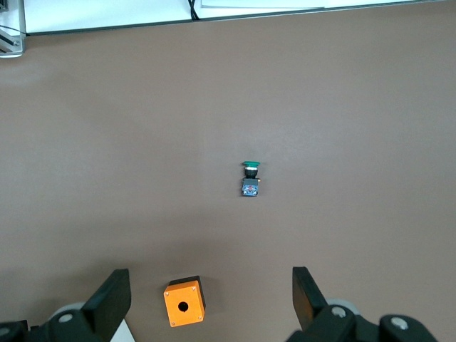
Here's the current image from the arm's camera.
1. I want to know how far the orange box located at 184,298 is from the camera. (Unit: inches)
It's 23.3 in away.
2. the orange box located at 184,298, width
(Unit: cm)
I'd estimate 8.1 cm.
